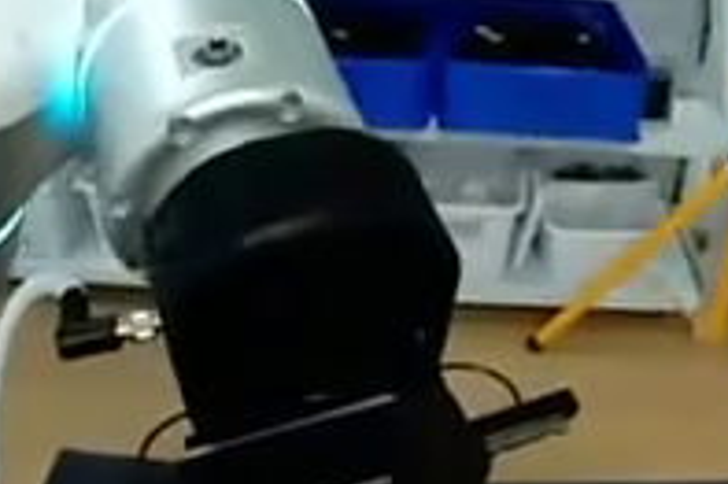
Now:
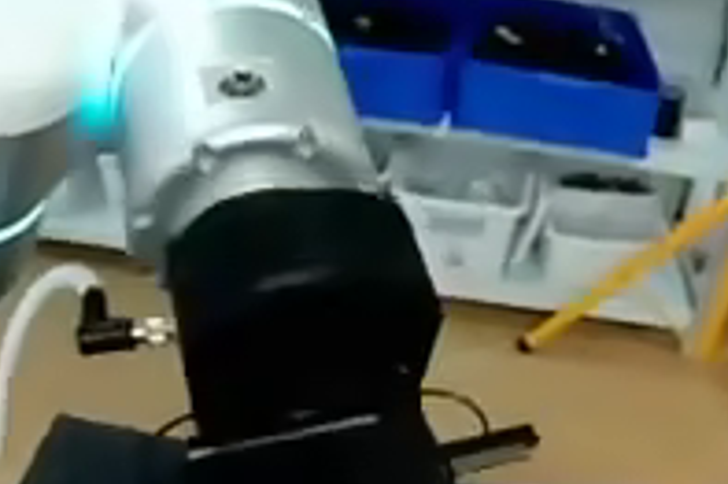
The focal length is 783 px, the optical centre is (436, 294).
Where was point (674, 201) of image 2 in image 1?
[670, 183]
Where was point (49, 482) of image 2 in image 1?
out of view
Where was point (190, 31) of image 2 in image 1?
[158, 6]
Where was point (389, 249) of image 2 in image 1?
[392, 190]
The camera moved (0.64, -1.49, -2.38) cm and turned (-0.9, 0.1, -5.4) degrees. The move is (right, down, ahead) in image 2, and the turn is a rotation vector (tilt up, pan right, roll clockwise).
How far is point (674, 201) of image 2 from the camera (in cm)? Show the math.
In image 1: (670, 183)
Lens distortion: too large to triangulate
Estimated depth ≈ 204.9 cm
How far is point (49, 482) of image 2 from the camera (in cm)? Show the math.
In image 1: out of view, so can't triangulate
Estimated depth ≈ 52.6 cm
